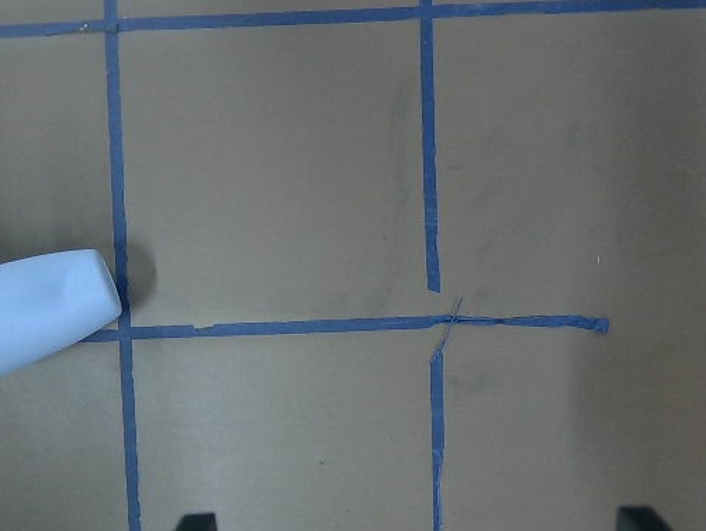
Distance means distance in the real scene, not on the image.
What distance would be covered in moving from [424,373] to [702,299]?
226 mm

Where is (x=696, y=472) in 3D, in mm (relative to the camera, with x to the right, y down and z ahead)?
(274, 164, 509)

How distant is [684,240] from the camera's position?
506mm

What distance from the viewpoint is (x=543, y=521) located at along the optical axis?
51.2 cm

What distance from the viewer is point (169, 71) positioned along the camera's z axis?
0.512m

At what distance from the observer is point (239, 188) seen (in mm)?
512

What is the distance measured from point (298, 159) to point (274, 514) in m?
0.281

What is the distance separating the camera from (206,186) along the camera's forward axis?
20.19 inches

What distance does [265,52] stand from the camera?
1.673ft

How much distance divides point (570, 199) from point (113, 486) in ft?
1.399

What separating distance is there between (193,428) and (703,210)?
43.5 cm

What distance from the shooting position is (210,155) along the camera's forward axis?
0.512 metres

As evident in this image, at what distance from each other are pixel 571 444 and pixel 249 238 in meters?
0.302

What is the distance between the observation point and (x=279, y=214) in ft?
1.680

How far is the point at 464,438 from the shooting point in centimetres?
51.2

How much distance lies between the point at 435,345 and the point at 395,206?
113 mm

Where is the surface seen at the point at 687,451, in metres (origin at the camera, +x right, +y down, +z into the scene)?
(0.265, 0.147, 0.509)

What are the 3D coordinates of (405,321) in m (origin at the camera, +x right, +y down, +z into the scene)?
(0.041, 0.044, 0.511)
